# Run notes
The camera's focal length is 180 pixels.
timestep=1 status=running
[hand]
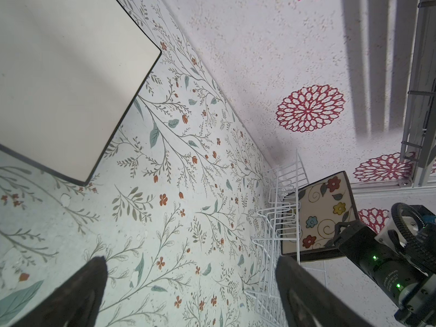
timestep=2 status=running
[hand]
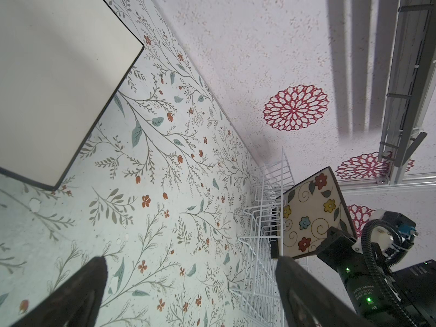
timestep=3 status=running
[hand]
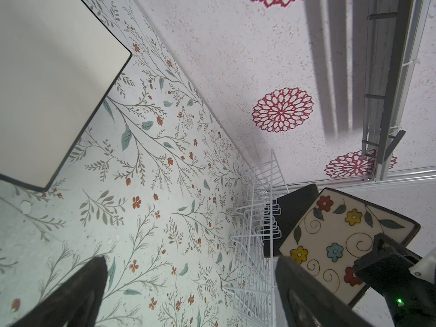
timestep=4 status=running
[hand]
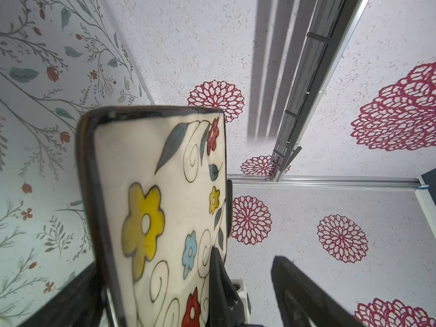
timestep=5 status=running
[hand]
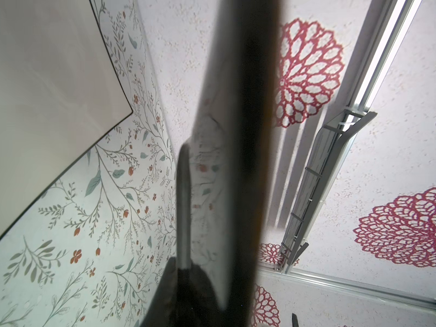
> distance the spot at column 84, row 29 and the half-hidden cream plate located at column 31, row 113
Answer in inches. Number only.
4.3
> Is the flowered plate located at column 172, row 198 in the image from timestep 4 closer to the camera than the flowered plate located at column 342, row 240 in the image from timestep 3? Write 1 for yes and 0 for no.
1
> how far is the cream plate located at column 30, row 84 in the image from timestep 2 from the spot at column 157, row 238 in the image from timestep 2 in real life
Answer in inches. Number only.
8.7
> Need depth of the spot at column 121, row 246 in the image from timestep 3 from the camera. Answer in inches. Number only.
8.8
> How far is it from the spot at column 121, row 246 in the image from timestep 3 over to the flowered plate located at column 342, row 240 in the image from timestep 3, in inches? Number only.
17.2
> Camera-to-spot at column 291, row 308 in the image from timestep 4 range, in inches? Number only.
3.5
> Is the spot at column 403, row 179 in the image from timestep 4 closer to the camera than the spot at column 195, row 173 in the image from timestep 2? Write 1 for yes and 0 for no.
0
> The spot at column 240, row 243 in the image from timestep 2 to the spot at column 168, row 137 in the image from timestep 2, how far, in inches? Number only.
13.3
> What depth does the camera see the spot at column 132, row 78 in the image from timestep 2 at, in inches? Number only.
10.4
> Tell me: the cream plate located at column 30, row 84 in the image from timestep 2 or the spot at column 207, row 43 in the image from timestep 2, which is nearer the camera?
cream plate located at column 30, row 84 in the image from timestep 2
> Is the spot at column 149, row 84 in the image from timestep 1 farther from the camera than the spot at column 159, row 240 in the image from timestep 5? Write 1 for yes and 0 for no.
0
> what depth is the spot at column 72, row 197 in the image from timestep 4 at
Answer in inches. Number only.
9.1
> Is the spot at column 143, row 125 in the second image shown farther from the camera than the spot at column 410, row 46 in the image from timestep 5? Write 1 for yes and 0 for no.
0
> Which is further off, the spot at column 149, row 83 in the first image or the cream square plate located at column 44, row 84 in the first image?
spot at column 149, row 83 in the first image
